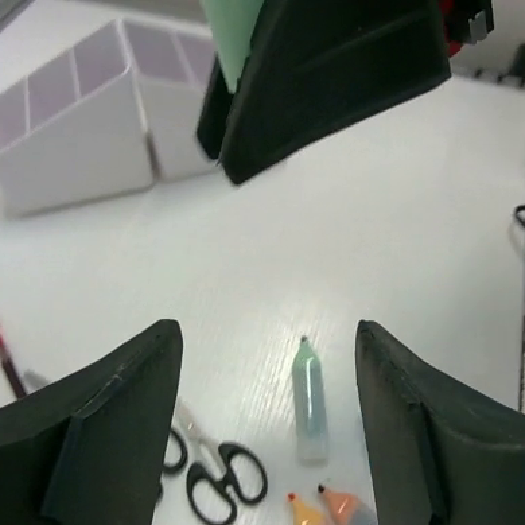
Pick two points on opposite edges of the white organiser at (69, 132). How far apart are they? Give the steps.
True size ≈ 14.7 cm
Edge pixels: (85, 37), (117, 193)
Apparent size = √((117 - 85)² + (193 - 37)²) = 159 px
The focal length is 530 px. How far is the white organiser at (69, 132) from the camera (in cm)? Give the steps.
Distance = focal length · true size / apparent size = 530 · 14.7 / 159 = 49.0 cm
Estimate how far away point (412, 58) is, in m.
0.163
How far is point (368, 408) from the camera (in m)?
0.124
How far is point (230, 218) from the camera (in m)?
0.529
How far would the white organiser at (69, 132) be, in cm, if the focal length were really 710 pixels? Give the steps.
Distance = focal length · true size / apparent size = 710 · 14.7 / 159 = 65.6 cm
